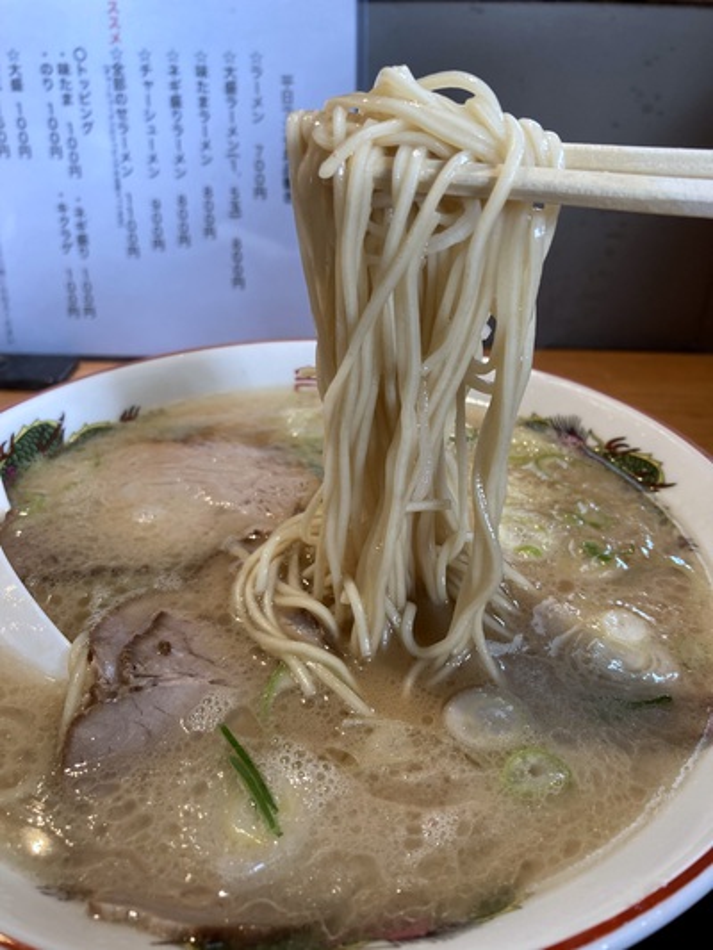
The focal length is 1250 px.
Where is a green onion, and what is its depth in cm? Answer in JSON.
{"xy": [254, 781], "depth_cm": 27.5}
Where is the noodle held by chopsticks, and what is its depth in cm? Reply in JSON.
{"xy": [405, 373], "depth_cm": 28.4}
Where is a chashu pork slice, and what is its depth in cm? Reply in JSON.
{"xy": [143, 685], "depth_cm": 29.0}
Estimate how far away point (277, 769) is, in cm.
28.1
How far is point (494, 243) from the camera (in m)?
0.27
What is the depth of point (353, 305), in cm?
27.7
